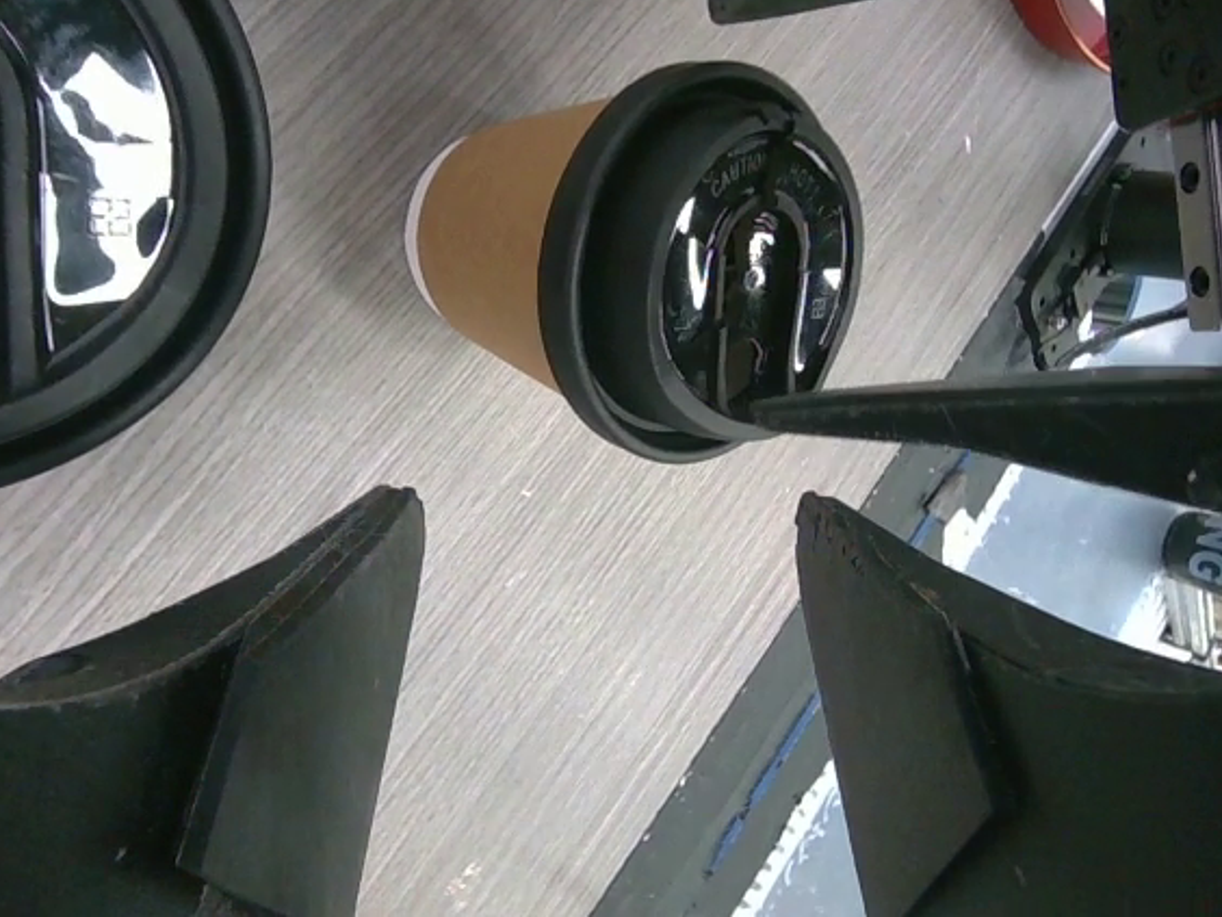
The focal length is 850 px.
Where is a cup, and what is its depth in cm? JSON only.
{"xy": [651, 246], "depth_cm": 15.9}
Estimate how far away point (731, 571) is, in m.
0.37
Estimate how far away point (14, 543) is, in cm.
19.4
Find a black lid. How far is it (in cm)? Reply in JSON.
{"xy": [100, 124], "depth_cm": 9.9}
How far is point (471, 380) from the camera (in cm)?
26.4
